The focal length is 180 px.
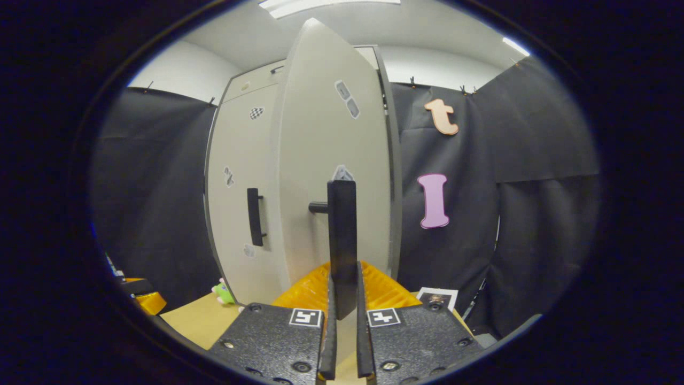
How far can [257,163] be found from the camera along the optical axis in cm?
36.3

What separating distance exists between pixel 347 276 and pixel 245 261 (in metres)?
0.411

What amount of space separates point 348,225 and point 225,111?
1.842 feet

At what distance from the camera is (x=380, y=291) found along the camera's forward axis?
9.0cm

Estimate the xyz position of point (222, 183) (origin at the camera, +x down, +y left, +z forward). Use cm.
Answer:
(-4.0, 32.6, 37.9)

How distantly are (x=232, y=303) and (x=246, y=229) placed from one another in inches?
18.95

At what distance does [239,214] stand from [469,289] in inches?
53.05

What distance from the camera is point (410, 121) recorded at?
0.855m

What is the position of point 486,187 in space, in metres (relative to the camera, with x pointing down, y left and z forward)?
(-0.058, -0.828, 0.734)

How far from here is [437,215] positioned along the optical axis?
0.788 m

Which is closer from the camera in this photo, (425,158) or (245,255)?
(245,255)

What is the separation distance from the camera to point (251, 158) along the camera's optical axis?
1.198 ft

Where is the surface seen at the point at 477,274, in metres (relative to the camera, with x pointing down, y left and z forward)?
(0.562, -0.860, 0.737)

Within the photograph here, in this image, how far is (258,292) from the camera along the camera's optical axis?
0.393 m

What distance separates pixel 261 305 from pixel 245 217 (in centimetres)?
37.3

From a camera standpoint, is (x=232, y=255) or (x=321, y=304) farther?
(x=232, y=255)

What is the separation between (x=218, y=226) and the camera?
1.289 feet

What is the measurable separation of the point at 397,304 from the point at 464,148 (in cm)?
104.3

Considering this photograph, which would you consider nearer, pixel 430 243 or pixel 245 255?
pixel 245 255

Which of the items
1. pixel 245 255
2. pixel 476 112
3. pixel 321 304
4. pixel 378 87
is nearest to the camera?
pixel 321 304

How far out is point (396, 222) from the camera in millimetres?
326

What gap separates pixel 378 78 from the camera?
310 millimetres

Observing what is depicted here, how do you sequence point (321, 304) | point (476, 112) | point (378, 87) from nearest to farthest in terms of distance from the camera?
point (321, 304)
point (378, 87)
point (476, 112)
